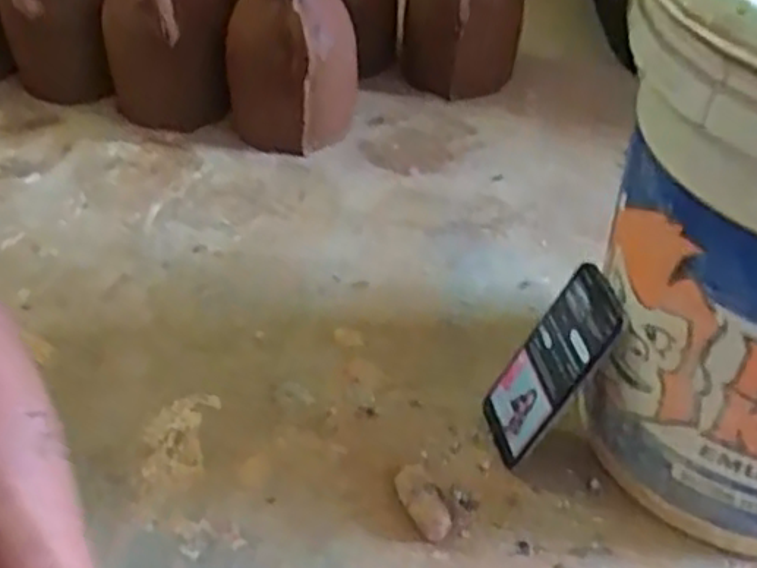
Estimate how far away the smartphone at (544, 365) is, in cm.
64.8
